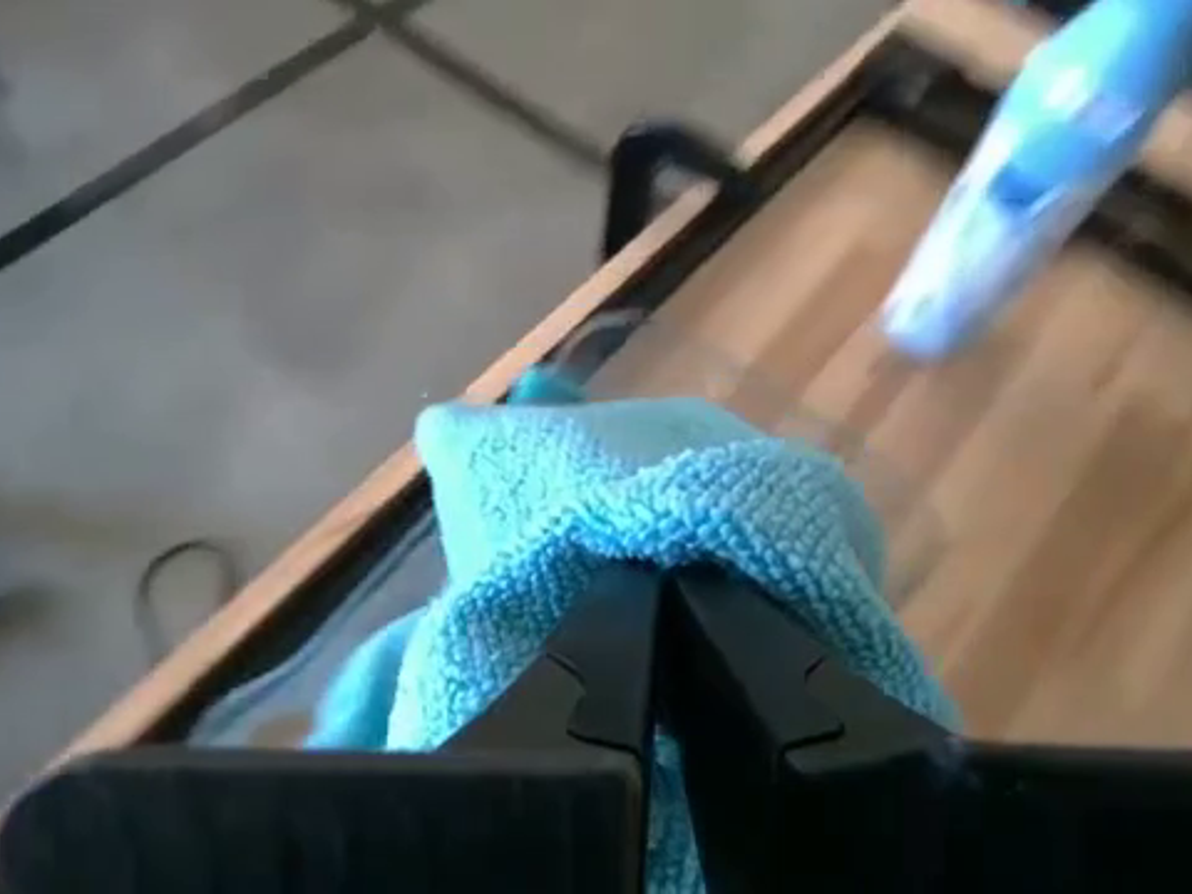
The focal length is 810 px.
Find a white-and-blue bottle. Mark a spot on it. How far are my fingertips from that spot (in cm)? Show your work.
Where the fingertips would meet: pixel (666, 595), depth ≈ 11.0 cm
White-and-blue bottle: pixel (1113, 65), depth ≈ 31.0 cm
Forward = object depth - fingertip depth = 31.0 - 11.0 = 20.0 cm
Right of the fingertips ≈ 19.3 cm
Down from the fingertips ≈ -17.1 cm
Straight-line distance = √(forward² + right² + down²) = √(20.0² + 19.3² + (-17.1)²) = 32.6 cm
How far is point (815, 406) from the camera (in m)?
0.451
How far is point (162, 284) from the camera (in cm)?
149.4
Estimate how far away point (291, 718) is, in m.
0.363
